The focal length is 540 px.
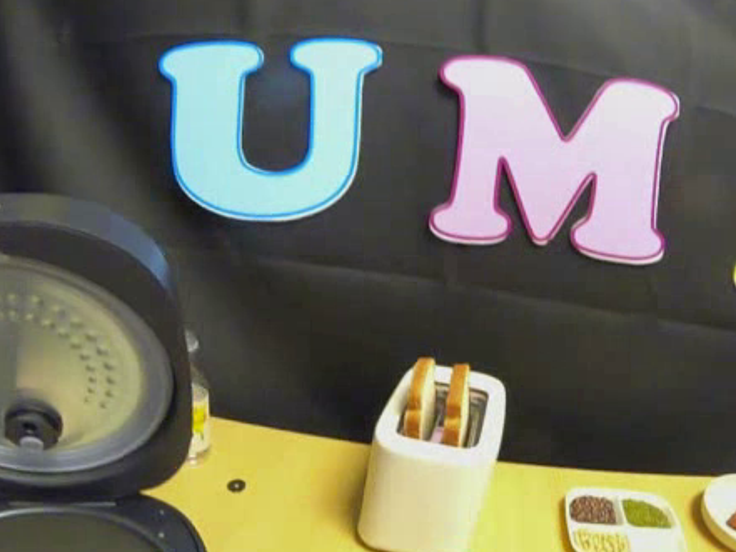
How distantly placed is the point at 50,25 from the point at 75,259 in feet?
2.693

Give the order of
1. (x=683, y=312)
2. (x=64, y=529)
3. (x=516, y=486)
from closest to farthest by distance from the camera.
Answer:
1. (x=64, y=529)
2. (x=516, y=486)
3. (x=683, y=312)

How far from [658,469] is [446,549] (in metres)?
0.512

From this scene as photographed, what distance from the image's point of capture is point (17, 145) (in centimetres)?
74.8

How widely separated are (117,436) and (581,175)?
67.7cm

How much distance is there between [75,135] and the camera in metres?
0.749

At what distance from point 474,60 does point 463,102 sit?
0.246ft

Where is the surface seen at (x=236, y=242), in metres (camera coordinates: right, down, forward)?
(-0.195, -0.059, 0.779)

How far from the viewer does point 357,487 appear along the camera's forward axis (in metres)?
0.621

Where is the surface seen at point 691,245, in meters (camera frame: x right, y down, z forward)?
(0.494, -0.065, 0.706)

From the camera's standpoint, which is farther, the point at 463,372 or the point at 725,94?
the point at 725,94

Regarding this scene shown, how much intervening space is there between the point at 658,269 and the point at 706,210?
0.443 feet

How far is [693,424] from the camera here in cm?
74.6

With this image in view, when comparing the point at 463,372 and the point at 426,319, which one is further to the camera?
the point at 426,319

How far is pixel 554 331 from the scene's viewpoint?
0.749 meters

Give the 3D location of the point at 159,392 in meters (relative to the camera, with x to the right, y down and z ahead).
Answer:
(-0.131, 0.082, 0.310)

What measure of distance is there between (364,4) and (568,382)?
2.311 ft

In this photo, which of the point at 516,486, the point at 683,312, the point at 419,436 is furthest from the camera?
the point at 683,312

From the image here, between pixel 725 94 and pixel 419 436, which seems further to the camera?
pixel 725 94

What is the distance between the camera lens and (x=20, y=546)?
0.925 ft

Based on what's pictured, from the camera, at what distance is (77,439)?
1.020ft

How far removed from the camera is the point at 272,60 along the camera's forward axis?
726 mm

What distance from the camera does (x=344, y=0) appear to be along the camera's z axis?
70.0cm
